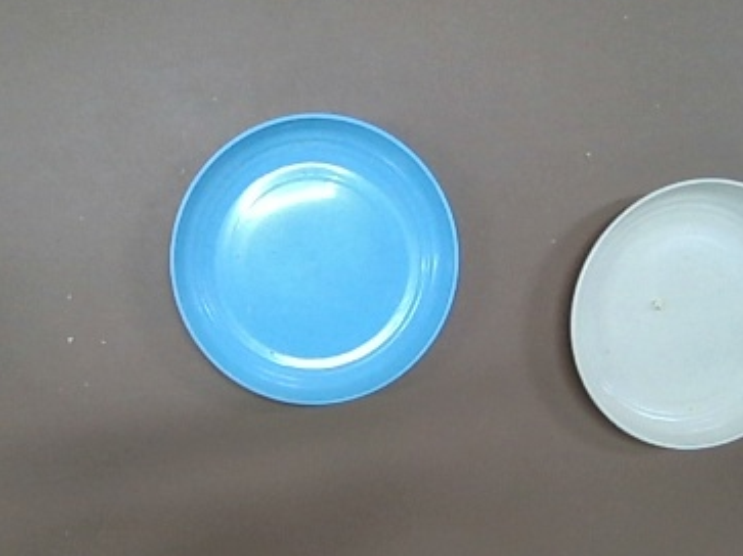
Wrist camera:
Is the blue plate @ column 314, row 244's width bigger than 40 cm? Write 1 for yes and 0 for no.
0
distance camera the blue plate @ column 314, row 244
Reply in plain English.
The distance between the lens and the blue plate @ column 314, row 244 is 0.556 m.
